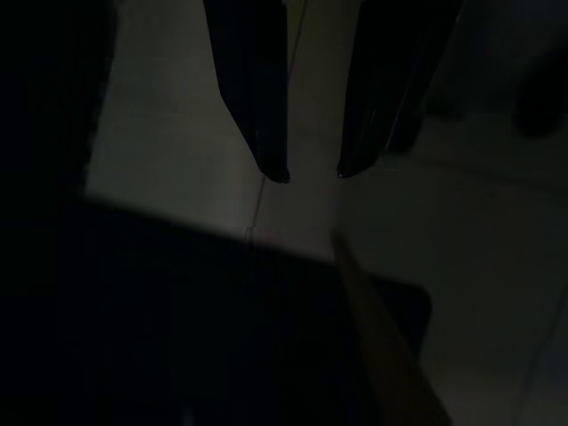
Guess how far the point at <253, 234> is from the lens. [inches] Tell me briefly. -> The camera is separated from the point at <253, 234> by 28.6 inches.
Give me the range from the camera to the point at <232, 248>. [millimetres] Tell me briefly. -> The estimated depth of the point at <232, 248> from the camera is 716 millimetres.
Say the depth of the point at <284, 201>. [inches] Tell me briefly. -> The distance between the lens and the point at <284, 201> is 28.4 inches.
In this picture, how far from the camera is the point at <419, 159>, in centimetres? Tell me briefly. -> The estimated depth of the point at <419, 159> from the camera is 68.7 centimetres.
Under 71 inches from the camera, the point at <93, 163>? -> Yes
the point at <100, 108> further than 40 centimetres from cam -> Yes
